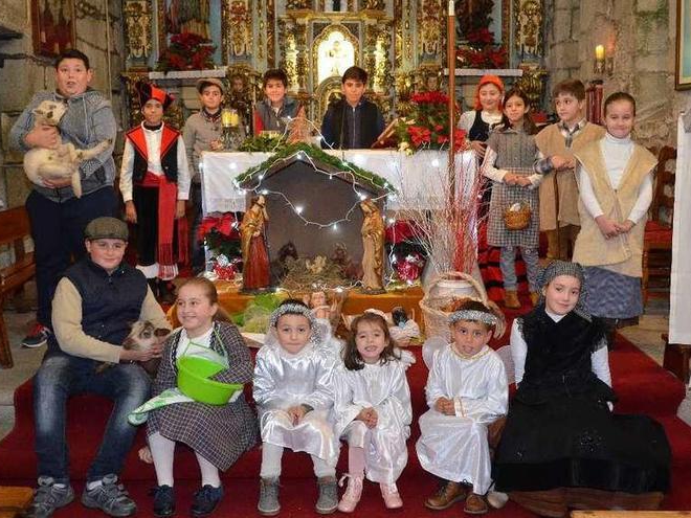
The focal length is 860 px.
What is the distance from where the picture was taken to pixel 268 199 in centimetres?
603

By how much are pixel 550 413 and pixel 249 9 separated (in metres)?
8.88

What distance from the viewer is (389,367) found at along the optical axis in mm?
4000

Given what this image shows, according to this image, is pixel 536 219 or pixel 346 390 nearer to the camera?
pixel 346 390

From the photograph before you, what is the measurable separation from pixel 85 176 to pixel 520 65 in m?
7.98

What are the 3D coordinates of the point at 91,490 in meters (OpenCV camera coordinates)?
(-1.11, 1.01, 3.79)

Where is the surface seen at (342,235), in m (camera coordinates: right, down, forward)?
(-0.02, -0.16, 6.02)

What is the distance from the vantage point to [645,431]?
3.78 m

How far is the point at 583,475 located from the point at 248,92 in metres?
8.45

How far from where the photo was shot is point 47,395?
387cm

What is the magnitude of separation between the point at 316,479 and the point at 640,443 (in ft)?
4.87

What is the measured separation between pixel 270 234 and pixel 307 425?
2402 millimetres

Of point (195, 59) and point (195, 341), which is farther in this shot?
point (195, 59)

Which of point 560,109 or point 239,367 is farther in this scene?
point 560,109

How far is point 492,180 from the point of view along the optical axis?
19.8 feet

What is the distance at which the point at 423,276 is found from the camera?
6148 mm

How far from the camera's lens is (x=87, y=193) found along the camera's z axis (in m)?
5.04

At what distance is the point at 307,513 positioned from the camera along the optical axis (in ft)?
12.5

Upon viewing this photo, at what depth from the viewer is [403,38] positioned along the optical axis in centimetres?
1157

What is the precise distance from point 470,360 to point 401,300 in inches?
65.6

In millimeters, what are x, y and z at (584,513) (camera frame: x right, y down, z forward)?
(814, 866, 2942)

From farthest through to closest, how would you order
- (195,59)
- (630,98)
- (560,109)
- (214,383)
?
(195,59) > (560,109) > (630,98) > (214,383)

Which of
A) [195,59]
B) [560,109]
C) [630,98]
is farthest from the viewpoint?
[195,59]
